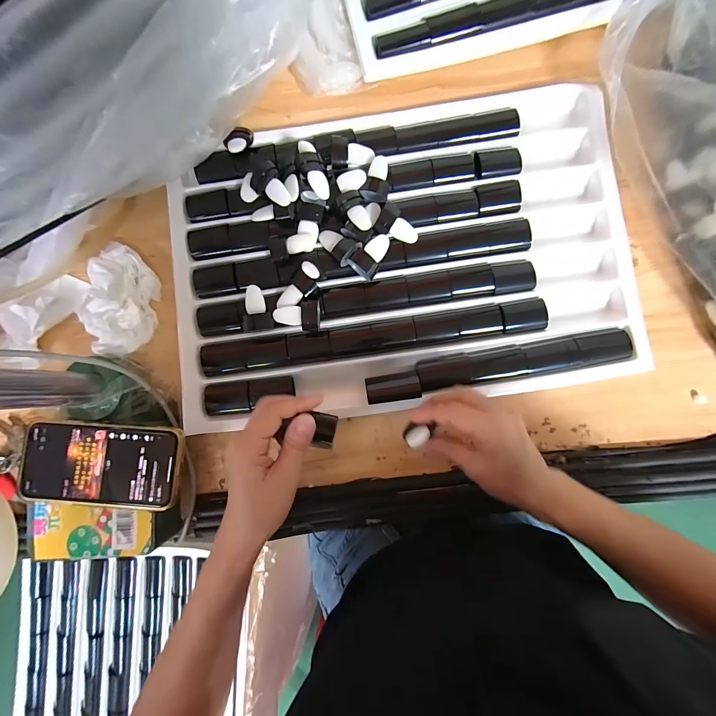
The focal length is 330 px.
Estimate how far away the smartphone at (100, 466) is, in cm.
31.2
